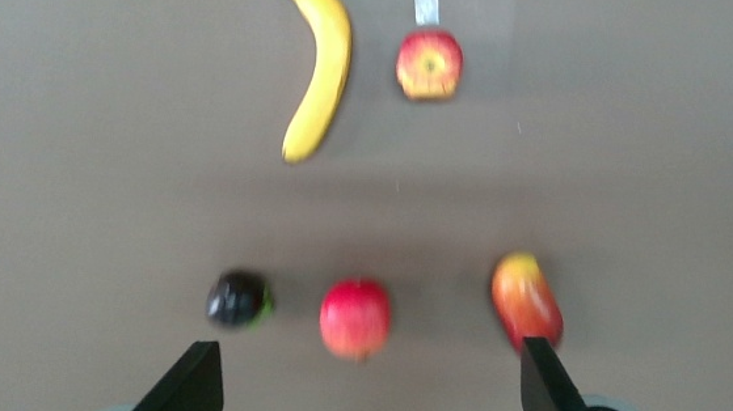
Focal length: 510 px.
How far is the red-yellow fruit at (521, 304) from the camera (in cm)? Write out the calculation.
True size ≈ 6.1 cm
Edge pixels: (498, 315), (550, 291)
Apparent size = √((550 − 498)² + (315 − 291)²) = 57 px
Depth = focal length × true size ÷ apparent size = 510 × 6.1 ÷ 57 = 54.6 cm
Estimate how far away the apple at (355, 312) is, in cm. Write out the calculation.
True size ≈ 8.4 cm
Edge pixels: (355, 279), (355, 360)
Apparent size = 360 − 279 = 81 px
Depth = focal length × true size ÷ apparent size = 510 × 8.4 ÷ 81 = 52.9 cm
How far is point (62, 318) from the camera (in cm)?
59.9
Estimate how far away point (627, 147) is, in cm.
55.4
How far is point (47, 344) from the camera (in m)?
0.60
